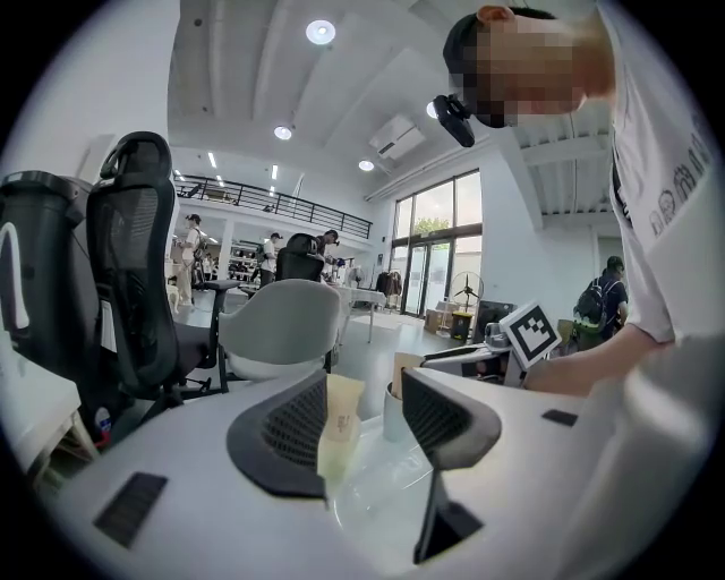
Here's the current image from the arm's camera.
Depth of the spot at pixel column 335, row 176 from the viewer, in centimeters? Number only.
565.0
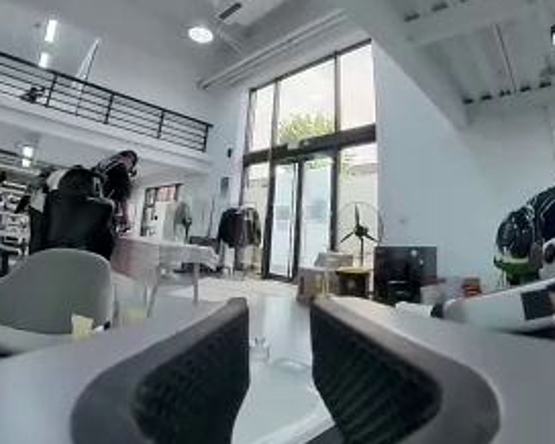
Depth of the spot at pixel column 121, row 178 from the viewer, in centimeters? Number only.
256.1
